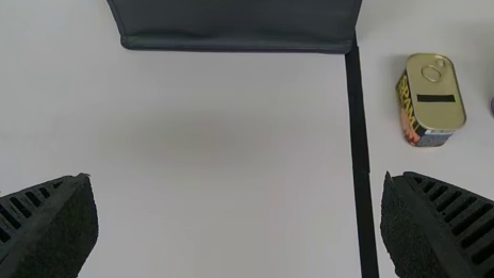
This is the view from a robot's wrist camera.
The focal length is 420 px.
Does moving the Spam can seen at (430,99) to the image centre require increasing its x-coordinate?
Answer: no
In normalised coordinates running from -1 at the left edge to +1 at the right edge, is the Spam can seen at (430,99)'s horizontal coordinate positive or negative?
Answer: positive
